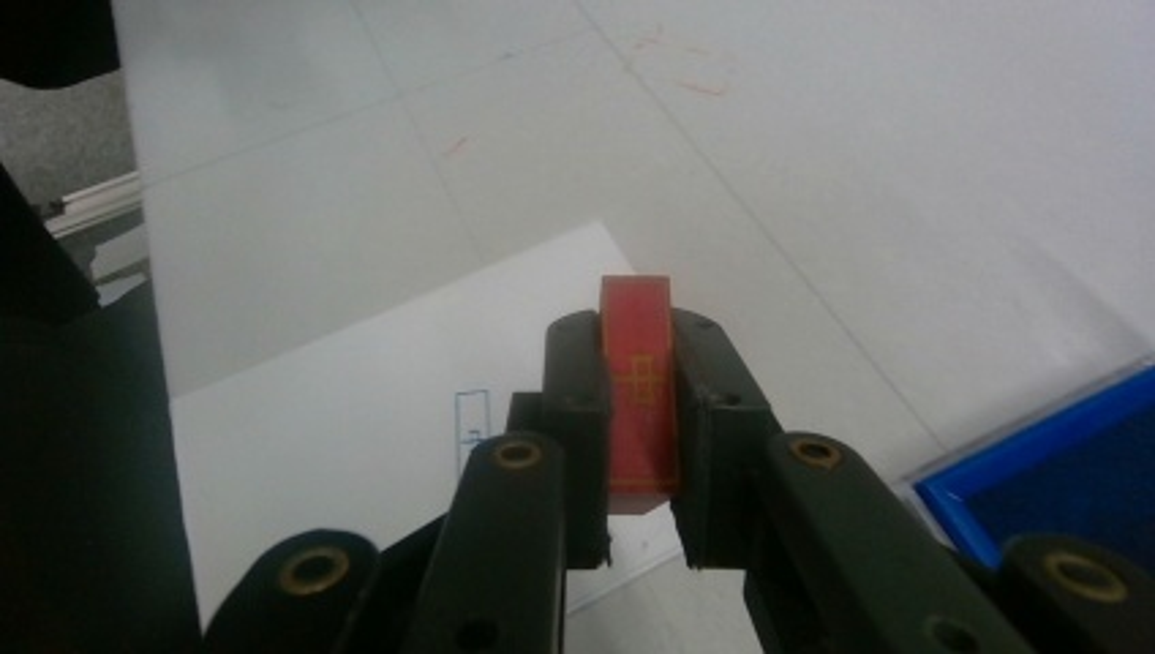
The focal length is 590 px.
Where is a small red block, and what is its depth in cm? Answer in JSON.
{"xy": [641, 396], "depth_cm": 9.1}
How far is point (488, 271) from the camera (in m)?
0.200
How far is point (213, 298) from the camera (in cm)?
20.1
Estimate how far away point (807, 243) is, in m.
0.200
